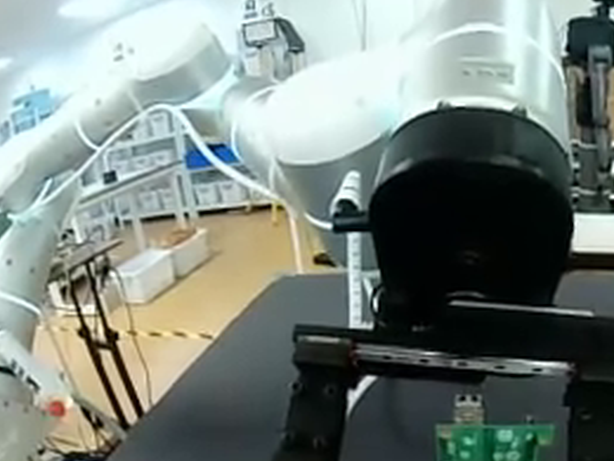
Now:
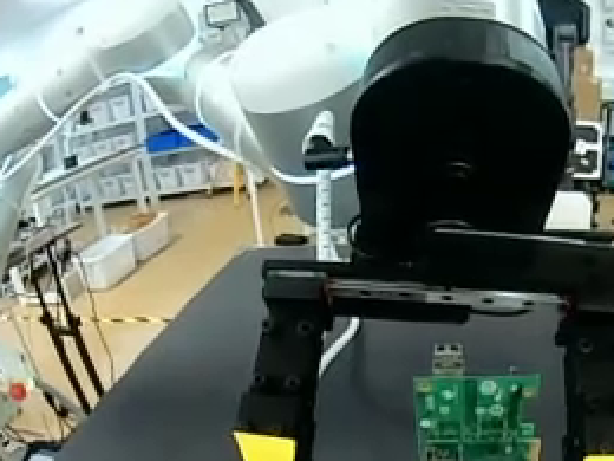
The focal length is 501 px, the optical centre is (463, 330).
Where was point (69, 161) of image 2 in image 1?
[108, 176]
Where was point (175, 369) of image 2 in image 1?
[214, 399]
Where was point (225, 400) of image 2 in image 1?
[262, 433]
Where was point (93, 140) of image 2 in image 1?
[132, 155]
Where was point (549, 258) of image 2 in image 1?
[557, 330]
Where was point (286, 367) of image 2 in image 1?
[314, 426]
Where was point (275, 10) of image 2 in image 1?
[312, 32]
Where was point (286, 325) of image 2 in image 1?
[314, 387]
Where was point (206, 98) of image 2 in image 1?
[242, 137]
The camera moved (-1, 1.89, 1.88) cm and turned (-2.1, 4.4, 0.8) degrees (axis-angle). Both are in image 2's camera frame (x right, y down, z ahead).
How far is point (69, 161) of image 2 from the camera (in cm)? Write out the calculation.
In image 1: (108, 176)
Lens distortion: too large to triangulate
Depth ≈ 250.5 cm
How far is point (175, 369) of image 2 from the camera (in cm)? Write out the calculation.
In image 1: (214, 399)
Lens distortion: too large to triangulate
Depth ≈ 51.8 cm
